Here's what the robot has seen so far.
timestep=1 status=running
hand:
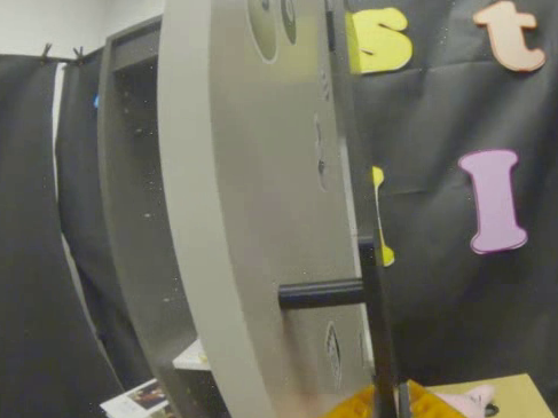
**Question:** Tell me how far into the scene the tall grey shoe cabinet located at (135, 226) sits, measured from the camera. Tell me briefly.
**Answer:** Depth: 0.583 m.

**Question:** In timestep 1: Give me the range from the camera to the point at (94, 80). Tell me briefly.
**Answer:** Somewhere near 1.189 m.

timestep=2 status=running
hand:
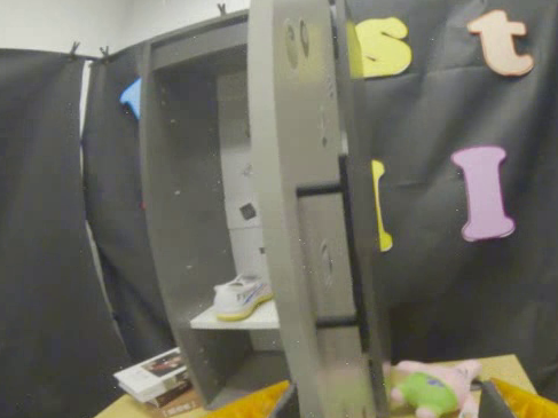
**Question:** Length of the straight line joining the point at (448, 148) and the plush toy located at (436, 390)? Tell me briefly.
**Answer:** Best guess: 0.753 m.

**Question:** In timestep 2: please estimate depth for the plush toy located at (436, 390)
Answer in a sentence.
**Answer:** The plush toy located at (436, 390) sits about 0.666 m away.

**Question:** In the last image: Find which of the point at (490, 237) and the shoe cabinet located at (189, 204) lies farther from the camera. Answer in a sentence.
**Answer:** My answer is the point at (490, 237).

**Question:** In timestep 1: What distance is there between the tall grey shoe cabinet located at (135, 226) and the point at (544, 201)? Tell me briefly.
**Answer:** About 0.956 m, straight-line.

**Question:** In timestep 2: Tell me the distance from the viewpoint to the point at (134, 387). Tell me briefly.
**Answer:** Around 0.767 m.

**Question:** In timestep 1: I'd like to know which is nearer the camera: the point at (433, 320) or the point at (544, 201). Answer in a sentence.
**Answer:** That would be the point at (544, 201).

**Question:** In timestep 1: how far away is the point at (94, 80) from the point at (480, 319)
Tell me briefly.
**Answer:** 1.610 m

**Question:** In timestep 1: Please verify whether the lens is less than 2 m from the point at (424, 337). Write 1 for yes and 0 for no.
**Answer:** 1

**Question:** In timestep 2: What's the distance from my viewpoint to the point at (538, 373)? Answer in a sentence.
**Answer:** It's roughly 0.884 m from the lens.

